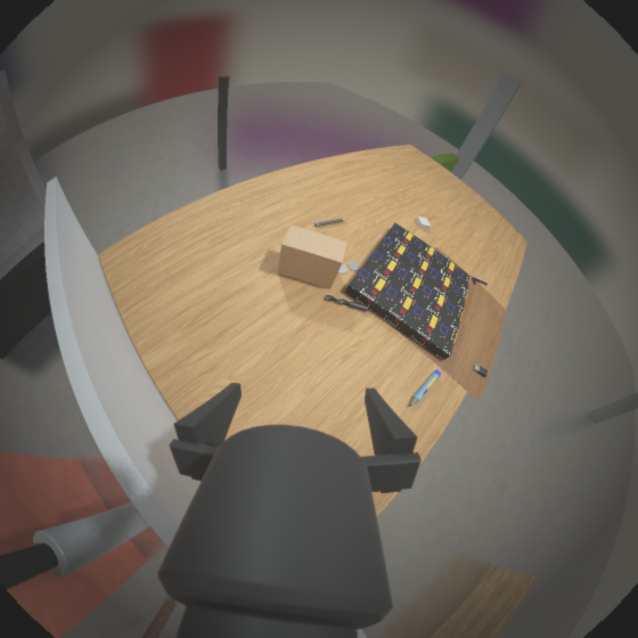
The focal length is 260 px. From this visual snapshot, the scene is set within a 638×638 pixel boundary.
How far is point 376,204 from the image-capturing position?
0.641 meters

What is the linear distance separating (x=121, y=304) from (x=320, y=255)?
1.206 ft

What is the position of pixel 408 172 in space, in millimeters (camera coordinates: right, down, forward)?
(329, -538, 802)

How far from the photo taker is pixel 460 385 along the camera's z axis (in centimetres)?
43.7

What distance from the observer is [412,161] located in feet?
2.873

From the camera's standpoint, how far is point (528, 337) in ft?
5.061

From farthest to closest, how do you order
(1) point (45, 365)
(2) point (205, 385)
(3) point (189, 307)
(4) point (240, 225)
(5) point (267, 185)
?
(1) point (45, 365) → (5) point (267, 185) → (4) point (240, 225) → (3) point (189, 307) → (2) point (205, 385)

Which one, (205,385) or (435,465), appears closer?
(205,385)

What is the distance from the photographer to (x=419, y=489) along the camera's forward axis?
930mm

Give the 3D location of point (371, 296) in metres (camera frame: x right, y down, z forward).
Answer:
(0.095, -0.040, 0.454)

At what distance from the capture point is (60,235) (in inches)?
7.58

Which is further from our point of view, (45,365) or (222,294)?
(45,365)

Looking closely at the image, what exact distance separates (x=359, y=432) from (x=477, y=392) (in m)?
0.271

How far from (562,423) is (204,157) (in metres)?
3.619

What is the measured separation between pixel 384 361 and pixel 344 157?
2.270 ft

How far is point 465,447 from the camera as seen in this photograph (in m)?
1.061

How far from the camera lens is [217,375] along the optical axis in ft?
1.176
